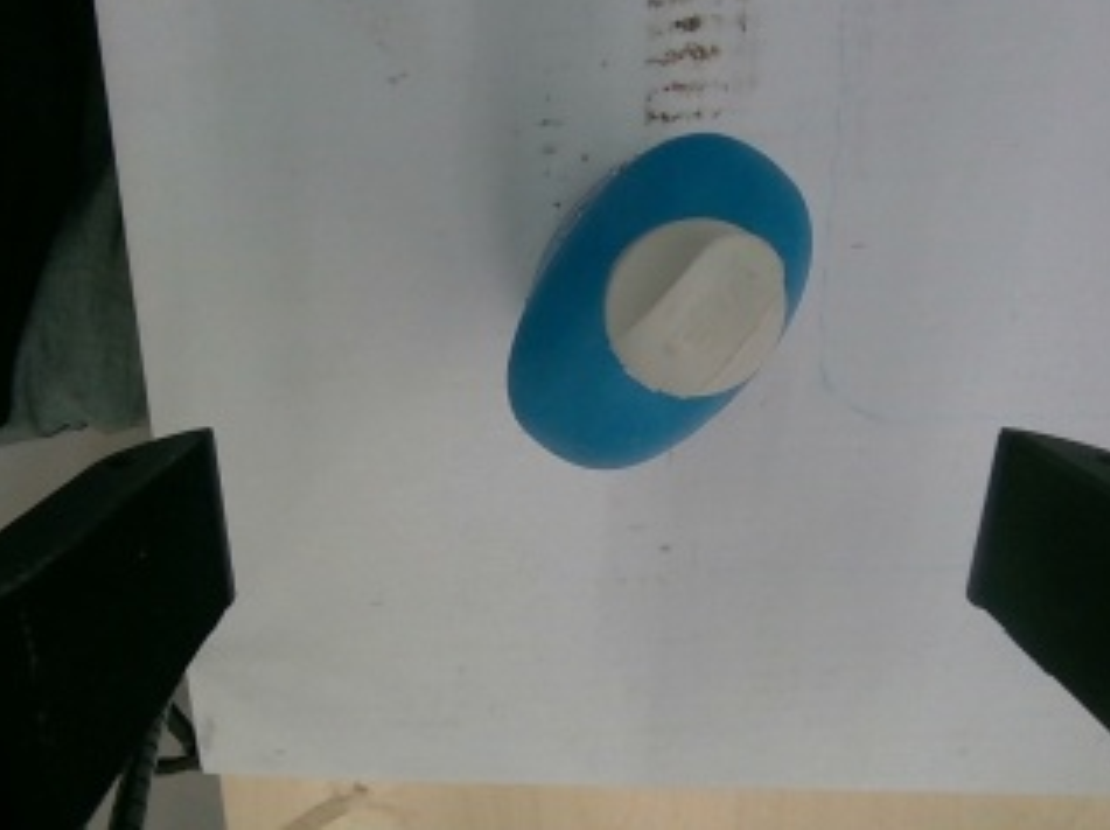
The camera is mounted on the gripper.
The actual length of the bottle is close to 8.2 cm.
